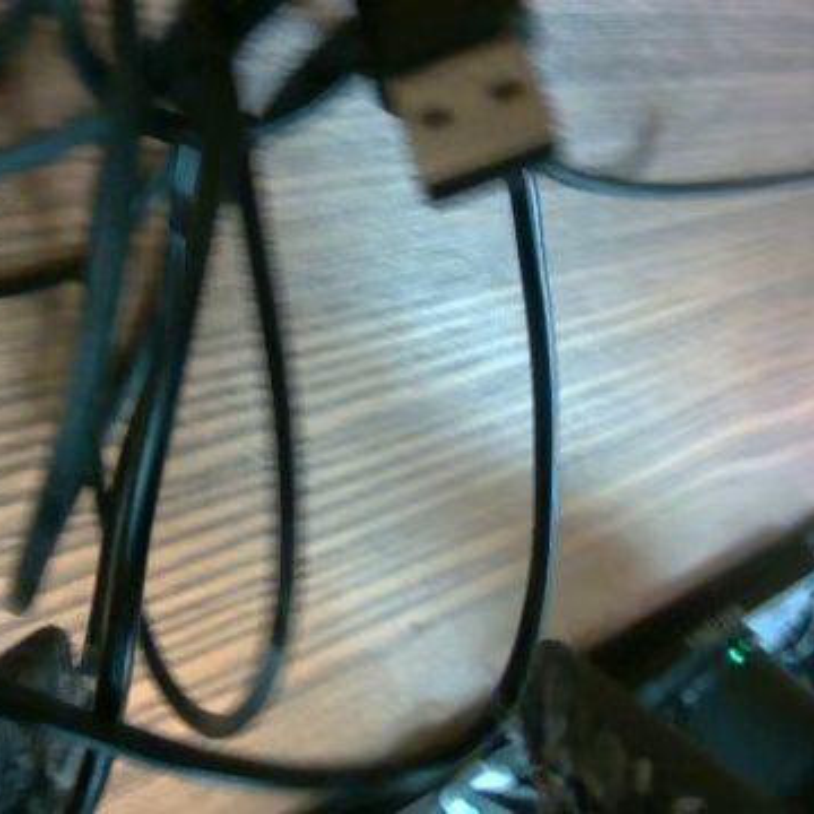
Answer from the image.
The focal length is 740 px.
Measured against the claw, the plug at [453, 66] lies right.
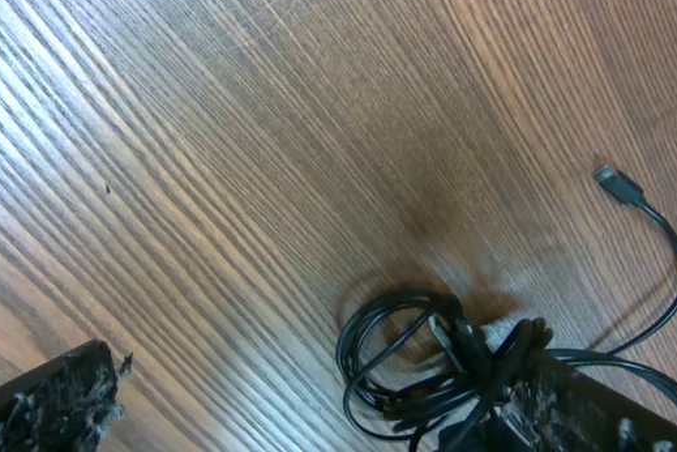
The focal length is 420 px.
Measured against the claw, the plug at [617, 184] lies right.
